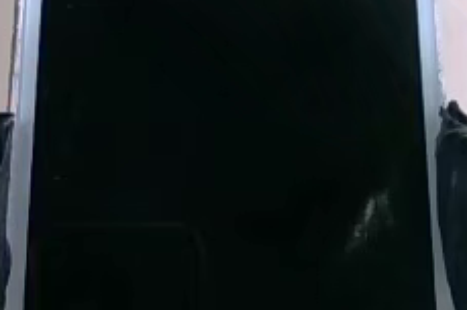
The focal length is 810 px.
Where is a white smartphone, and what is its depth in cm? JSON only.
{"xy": [229, 153], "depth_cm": 9.9}
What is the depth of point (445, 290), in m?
0.095
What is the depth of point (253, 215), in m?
0.097
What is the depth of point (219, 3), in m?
0.107
